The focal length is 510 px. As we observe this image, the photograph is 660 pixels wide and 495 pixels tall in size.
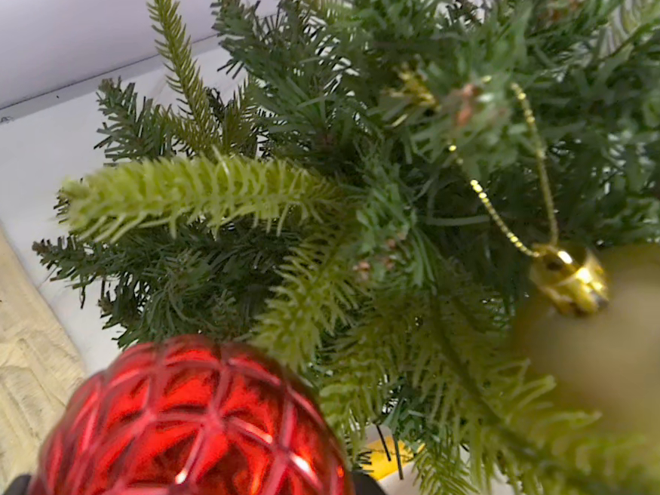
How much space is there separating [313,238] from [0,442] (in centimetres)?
35.7

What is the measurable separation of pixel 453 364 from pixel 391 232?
38 mm

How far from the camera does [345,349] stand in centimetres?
15.4

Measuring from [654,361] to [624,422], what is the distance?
1.2cm

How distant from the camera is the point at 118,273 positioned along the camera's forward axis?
205 mm

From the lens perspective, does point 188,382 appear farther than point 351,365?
No

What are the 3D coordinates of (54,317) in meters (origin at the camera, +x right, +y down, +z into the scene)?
(-0.238, 0.058, 0.402)

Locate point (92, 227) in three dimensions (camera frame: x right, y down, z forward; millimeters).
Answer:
(-42, -3, 84)

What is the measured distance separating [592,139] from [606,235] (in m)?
0.021

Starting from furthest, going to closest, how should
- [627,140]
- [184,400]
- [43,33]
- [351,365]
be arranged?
[43,33]
[351,365]
[627,140]
[184,400]

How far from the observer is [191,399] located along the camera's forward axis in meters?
0.074

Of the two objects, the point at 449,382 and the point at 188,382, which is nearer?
the point at 188,382

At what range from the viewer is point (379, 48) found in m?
0.135

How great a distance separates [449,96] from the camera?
8.8cm

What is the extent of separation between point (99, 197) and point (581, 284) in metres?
0.094

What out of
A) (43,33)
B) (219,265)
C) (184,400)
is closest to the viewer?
(184,400)

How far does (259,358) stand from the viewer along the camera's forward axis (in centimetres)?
8.4

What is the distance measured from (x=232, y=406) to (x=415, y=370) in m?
0.087

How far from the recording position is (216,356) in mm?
80

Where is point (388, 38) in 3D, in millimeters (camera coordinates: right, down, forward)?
(13, -49, 133)

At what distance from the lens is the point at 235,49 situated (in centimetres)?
18.0

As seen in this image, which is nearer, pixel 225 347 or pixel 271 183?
pixel 225 347

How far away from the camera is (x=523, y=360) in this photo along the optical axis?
12.4cm
